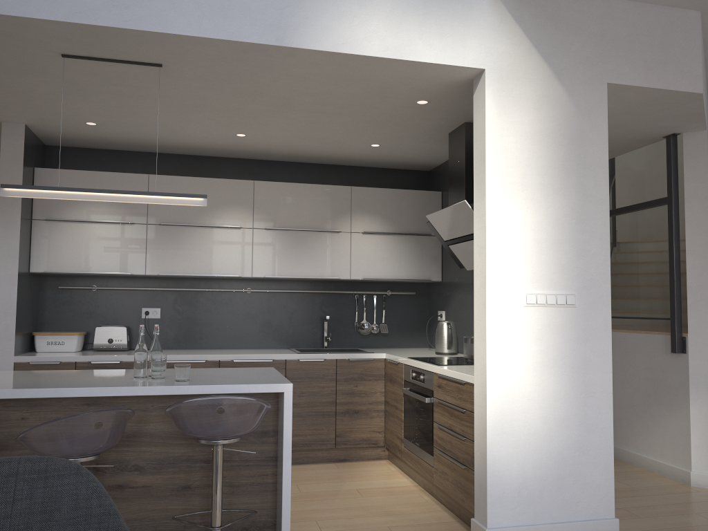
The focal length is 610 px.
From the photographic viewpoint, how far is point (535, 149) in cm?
333

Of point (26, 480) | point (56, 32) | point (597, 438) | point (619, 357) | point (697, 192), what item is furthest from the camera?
point (619, 357)

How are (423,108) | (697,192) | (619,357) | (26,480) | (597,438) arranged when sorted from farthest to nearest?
(619,357), (697,192), (423,108), (597,438), (26,480)

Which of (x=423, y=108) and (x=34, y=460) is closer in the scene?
(x=34, y=460)

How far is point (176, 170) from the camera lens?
520cm

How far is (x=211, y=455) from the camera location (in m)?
3.01

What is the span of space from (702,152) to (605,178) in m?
1.46

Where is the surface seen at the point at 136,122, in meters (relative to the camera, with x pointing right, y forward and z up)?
(-1.53, 4.31, 1.01)

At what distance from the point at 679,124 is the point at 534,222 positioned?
5.71ft

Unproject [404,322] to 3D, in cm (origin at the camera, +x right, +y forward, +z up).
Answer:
(46, 560, -52)

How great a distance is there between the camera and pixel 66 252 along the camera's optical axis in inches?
183

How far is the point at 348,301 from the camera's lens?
5490mm

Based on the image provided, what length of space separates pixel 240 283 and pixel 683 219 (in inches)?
257

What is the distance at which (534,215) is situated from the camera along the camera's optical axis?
3.30 meters

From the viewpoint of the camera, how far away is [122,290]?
5037mm

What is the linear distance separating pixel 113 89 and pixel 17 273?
5.18ft

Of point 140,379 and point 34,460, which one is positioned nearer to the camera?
point 34,460

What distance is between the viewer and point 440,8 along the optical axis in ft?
10.7

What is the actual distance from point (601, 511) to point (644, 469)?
5.48 ft

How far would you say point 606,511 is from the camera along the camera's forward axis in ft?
10.8

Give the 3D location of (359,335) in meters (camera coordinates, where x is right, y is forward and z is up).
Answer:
(0.05, 5.49, -0.63)

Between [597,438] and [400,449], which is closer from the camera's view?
[597,438]

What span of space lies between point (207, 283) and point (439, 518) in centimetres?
273
